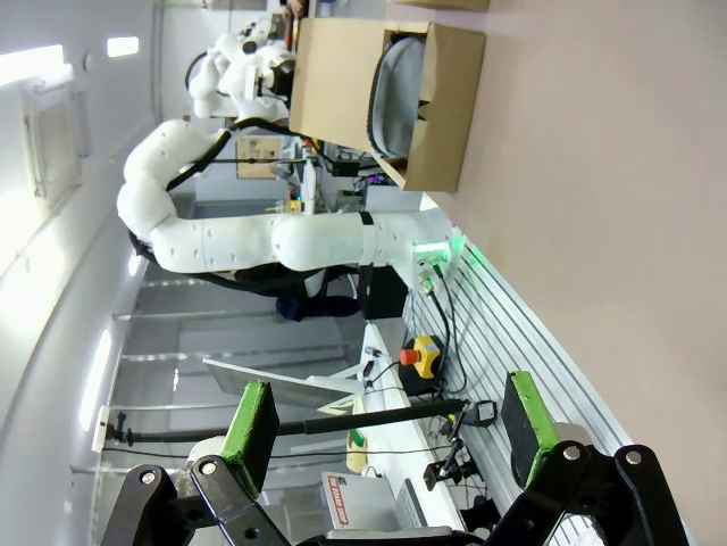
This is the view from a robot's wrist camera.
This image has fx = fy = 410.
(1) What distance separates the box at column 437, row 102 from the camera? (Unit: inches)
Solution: I'd say 20 inches.
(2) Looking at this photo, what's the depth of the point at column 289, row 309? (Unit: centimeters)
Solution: Roughly 301 centimeters from the viewpoint.
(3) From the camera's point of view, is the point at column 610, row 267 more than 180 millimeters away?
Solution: yes
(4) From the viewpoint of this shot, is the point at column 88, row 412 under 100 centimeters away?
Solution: no
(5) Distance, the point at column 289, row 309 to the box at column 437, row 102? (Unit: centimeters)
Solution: Around 262 centimeters.
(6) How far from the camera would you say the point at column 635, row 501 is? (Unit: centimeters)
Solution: That's 7 centimeters.
